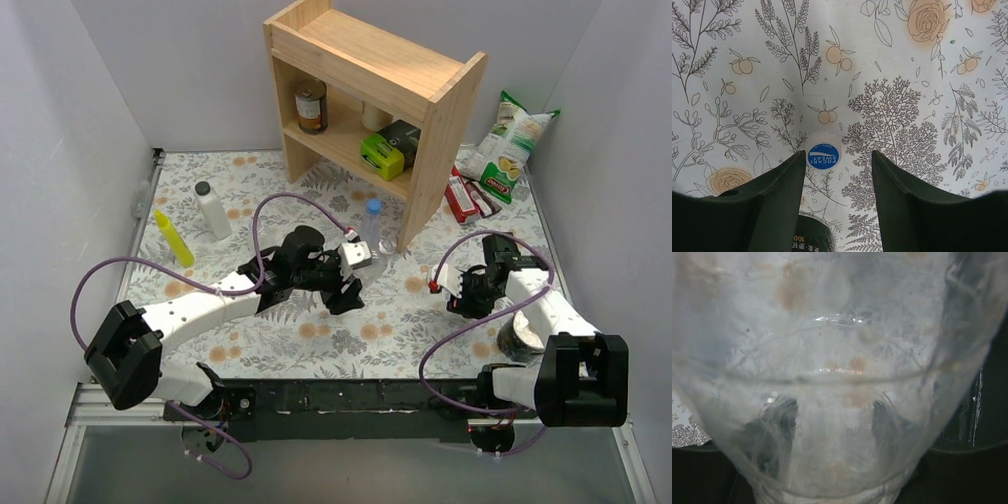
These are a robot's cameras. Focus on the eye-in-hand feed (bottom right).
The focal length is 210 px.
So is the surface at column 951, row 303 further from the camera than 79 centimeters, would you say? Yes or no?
no
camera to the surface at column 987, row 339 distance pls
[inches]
12.7 inches
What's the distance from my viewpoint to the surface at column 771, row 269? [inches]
11.9 inches
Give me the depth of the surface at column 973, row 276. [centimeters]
32.1 centimeters
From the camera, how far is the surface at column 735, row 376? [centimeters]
27.8 centimeters
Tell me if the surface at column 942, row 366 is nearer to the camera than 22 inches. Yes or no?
yes
